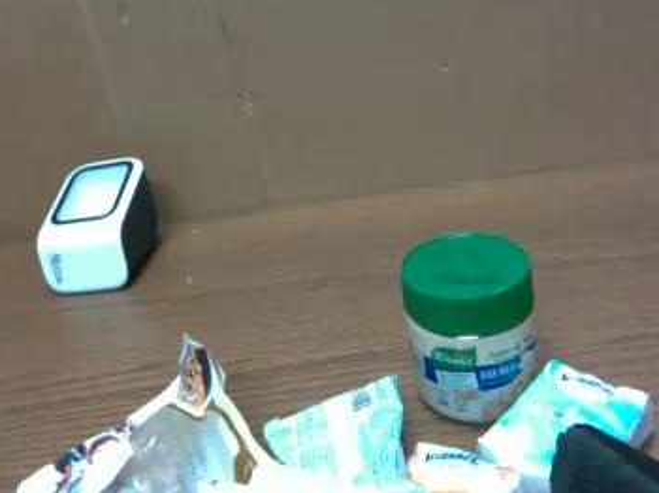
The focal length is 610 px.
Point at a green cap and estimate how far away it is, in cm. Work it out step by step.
Location: (466, 271)
Edge pixels: (403, 285), (531, 285)
Apparent size = 531 - 403 = 128 px
Real size: about 6.2 cm
Distance from the camera = focal length * real size / apparent size = 610 * 6.2 / 128 = 29.5 cm
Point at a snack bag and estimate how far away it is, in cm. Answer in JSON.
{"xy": [475, 486], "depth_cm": 26.5}
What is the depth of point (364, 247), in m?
0.540
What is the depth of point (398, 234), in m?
0.546
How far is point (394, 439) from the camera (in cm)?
28.9
